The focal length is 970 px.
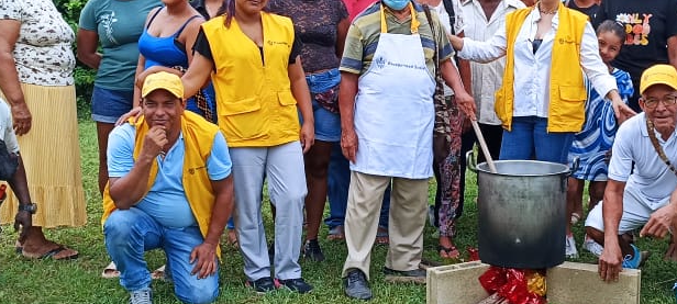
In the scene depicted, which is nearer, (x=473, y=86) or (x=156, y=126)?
(x=156, y=126)

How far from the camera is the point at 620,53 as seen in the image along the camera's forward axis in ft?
19.0

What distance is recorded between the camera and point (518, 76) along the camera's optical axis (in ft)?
18.1

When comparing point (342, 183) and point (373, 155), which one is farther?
point (342, 183)

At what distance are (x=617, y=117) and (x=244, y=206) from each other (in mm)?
2163

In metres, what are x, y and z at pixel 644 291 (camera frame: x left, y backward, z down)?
(-1.62, -5.04, 0.74)

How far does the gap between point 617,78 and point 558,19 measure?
593 millimetres

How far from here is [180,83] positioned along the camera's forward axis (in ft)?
14.9

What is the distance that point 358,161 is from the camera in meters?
5.19

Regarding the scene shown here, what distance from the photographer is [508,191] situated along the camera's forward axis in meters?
4.66

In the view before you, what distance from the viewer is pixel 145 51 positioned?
5302 mm

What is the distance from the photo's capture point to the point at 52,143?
5.82 metres

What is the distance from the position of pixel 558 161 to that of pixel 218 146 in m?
2.05

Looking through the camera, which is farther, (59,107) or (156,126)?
(59,107)

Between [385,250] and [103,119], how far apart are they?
1860 mm

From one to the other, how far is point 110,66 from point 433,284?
2.33m

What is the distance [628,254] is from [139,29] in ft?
10.1

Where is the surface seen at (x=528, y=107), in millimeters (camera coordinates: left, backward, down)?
(-1092, -5513, -259)

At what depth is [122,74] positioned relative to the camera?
5.68 meters

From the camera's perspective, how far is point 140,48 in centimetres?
536

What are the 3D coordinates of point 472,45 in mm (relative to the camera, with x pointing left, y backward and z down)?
(-761, -5466, -607)
